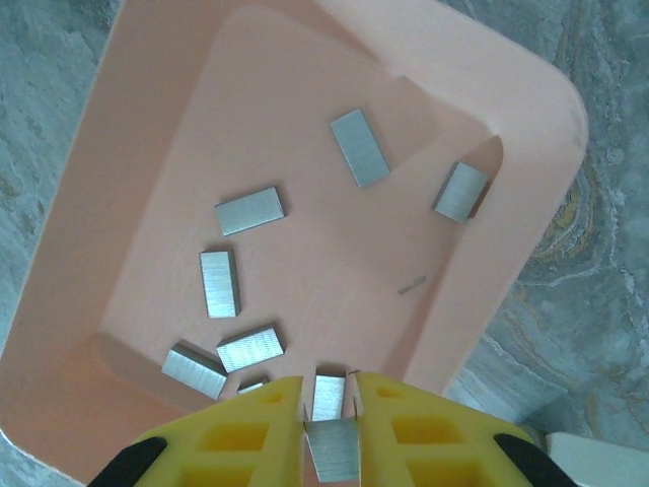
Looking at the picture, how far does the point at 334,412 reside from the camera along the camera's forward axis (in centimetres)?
16.7

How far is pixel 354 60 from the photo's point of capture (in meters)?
0.144

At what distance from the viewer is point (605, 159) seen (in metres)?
0.145

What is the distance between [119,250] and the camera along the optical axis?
161 mm

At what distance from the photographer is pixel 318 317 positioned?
162 millimetres

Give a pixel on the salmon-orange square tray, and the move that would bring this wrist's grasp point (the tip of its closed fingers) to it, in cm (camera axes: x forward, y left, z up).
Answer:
(304, 132), offset (5.7, 0.9, 7.8)

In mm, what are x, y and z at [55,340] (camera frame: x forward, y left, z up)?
(146, 101, -36)

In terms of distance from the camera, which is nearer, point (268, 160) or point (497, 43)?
point (497, 43)

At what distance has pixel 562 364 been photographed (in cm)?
15.9

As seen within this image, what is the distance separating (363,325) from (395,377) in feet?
0.082

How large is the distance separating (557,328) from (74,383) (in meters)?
0.194

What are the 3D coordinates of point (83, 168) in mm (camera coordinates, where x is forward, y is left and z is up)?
(121, 75, 23)

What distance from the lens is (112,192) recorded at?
5.47 inches

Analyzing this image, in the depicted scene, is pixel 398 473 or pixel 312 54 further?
pixel 312 54

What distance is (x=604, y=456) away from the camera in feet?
0.400

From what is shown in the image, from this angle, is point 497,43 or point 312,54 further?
point 312,54

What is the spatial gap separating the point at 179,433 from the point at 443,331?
9.8cm

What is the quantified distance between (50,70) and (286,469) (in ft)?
0.570
